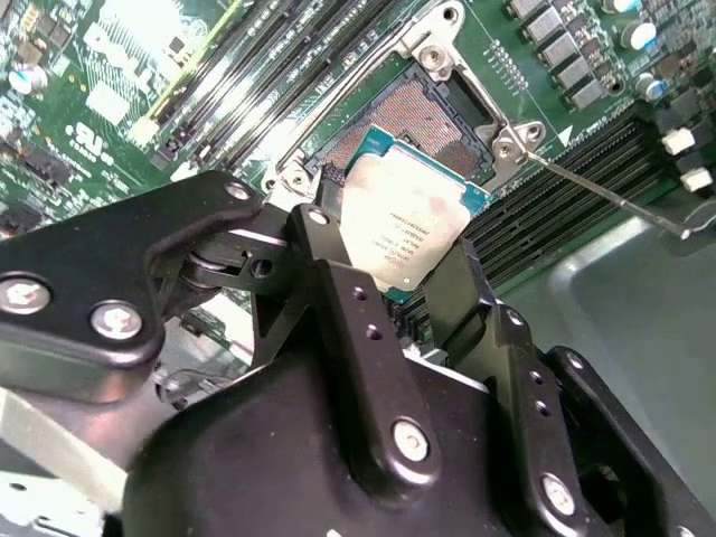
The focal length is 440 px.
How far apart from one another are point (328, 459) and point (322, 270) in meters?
0.038

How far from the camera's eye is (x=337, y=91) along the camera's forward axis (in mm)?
166

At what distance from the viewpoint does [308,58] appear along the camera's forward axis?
0.522 ft

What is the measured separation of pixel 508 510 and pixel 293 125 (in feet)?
0.487

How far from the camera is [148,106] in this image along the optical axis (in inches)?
6.77

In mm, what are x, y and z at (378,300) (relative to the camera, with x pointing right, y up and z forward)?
(4, -7, 88)

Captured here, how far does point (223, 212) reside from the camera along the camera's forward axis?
96 mm

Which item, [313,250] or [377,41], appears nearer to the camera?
[313,250]

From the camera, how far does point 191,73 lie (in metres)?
0.161

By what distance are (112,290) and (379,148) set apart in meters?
0.096

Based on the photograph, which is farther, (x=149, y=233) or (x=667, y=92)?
(x=667, y=92)

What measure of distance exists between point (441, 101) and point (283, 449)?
0.143 m

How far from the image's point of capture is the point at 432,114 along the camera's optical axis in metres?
0.170

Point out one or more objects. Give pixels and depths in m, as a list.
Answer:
- cpu [407, 224]: 0.146 m
- thin metal lever [609, 195]: 0.137 m

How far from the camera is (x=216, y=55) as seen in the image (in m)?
0.157

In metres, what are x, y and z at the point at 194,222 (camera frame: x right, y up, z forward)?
(-0.033, 0.009, 0.089)

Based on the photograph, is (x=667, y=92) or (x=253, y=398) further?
(x=667, y=92)

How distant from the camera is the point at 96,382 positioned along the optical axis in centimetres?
5.8
